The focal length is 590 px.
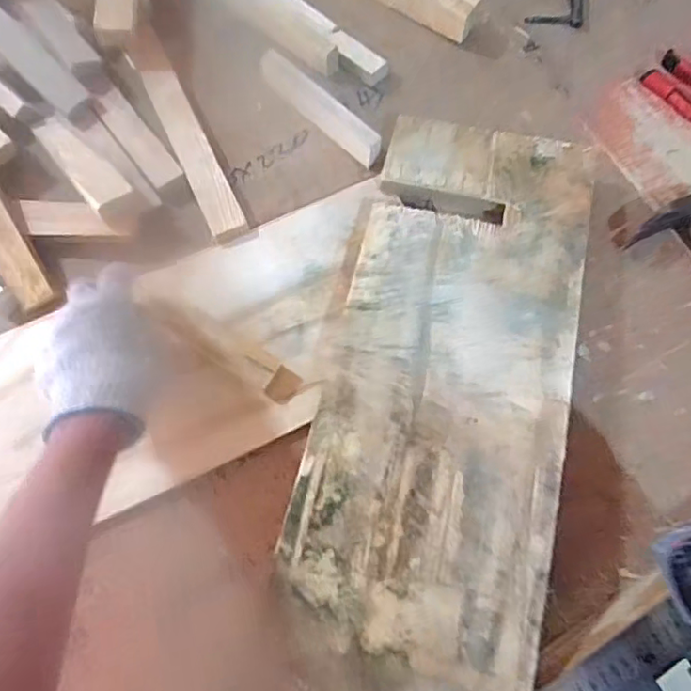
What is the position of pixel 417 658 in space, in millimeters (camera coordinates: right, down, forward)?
(52, 227, 424)

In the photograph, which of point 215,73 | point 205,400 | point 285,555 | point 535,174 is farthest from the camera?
point 215,73

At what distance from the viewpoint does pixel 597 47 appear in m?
0.69

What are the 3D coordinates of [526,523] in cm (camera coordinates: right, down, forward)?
(13.8, 13.5, 44.7)

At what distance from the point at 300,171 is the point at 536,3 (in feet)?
1.17

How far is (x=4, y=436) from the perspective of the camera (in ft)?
1.72

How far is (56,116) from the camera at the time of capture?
0.60 metres

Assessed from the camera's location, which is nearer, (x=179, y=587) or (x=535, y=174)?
(x=179, y=587)

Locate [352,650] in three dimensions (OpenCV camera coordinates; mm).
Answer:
(5, 227, 436)

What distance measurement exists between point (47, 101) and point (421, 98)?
389 millimetres

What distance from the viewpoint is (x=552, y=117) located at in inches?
25.68

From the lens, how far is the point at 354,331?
0.52 meters

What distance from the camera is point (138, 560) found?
489 millimetres

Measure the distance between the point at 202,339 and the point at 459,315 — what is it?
0.23m

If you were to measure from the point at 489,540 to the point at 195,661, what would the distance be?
0.26 metres

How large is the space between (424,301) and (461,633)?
27.0 centimetres

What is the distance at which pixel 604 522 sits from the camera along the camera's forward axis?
1.691 ft

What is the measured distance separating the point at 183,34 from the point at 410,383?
485 mm

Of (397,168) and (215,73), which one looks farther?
(215,73)

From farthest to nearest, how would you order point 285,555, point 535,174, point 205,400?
point 535,174 > point 205,400 > point 285,555

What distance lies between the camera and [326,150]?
2.076ft

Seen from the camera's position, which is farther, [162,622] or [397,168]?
[397,168]

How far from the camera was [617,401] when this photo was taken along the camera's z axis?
54.7 centimetres
